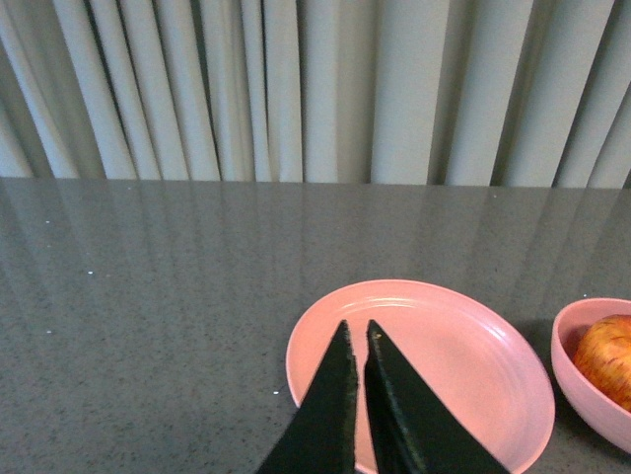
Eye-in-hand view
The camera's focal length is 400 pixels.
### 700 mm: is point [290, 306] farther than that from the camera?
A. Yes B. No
B

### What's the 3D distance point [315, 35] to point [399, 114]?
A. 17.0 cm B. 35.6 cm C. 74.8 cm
A

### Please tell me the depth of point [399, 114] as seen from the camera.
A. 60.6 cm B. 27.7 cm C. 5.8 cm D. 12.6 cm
A

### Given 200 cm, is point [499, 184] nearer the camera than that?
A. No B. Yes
B

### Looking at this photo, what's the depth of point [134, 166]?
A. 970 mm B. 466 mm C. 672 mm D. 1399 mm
C

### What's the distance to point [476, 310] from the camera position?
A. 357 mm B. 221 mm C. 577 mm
A

